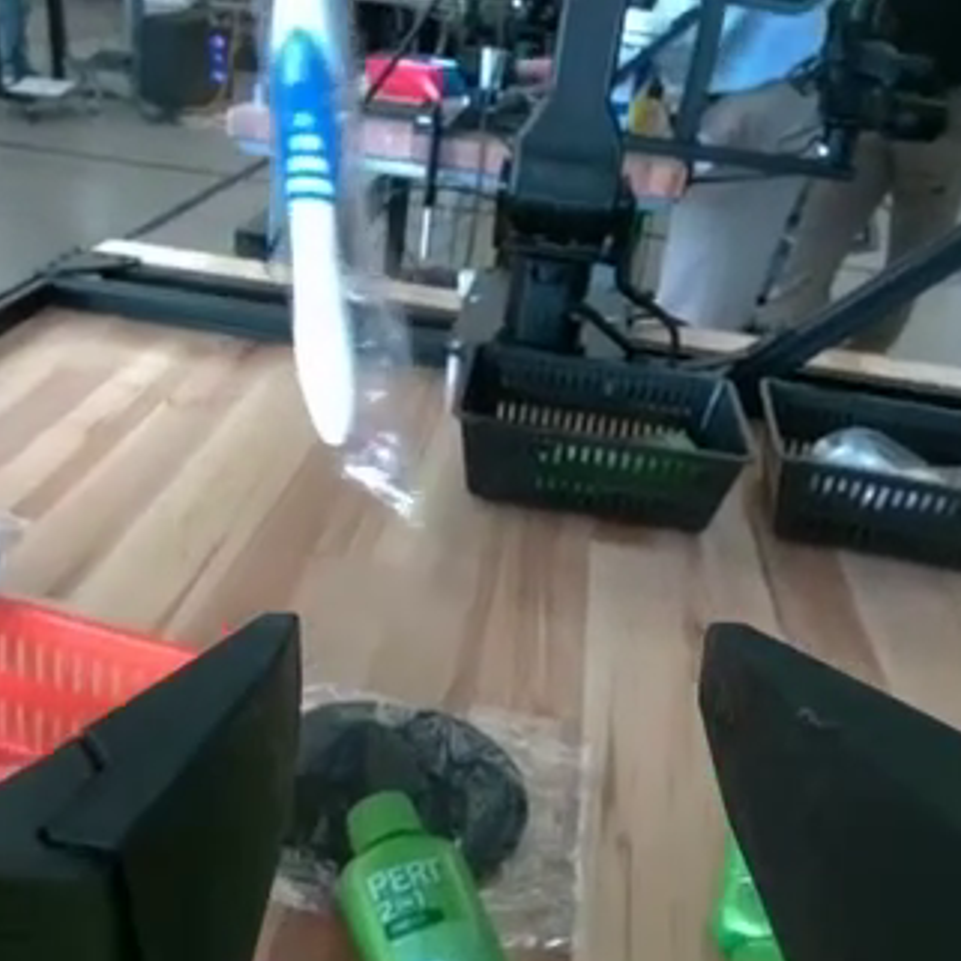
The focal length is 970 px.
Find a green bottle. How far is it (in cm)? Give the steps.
Position in the image: (420, 929)
Opposite edges: (351, 948), (482, 907)
Span in the image = √((482 − 351)² + (948 − 907)²) = 137 px
True span ≈ 3.9 cm
Distance = focal length × true span / span in the image = 970 × 3.9 / 137 = 27.6 cm
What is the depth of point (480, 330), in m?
0.682
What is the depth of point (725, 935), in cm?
28.7
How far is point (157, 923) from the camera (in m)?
0.063
